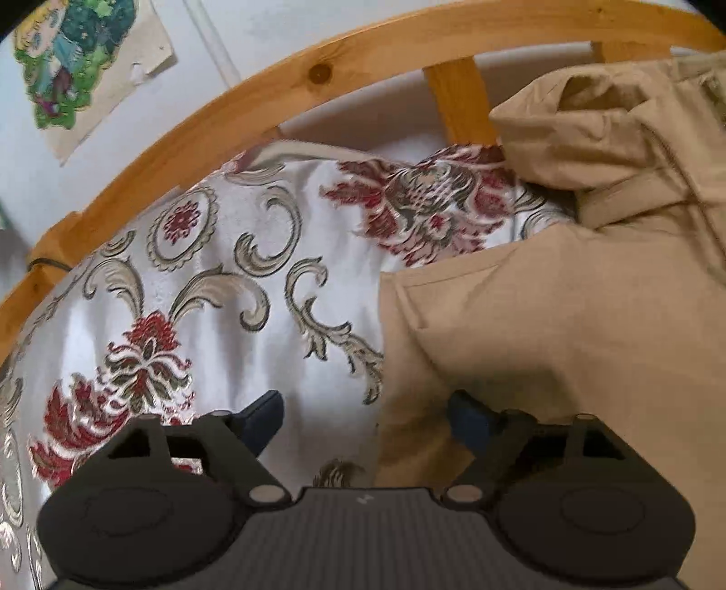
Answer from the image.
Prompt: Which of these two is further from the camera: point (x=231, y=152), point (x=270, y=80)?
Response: Point (x=231, y=152) is further away.

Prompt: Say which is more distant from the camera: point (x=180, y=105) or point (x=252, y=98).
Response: Point (x=180, y=105) is further.

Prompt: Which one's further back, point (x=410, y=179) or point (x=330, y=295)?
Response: Point (x=410, y=179) lies farther out.

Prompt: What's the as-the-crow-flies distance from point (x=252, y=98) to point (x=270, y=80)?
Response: Straight line: 0.9 inches.

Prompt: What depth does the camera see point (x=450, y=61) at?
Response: Close to 8.8 inches.

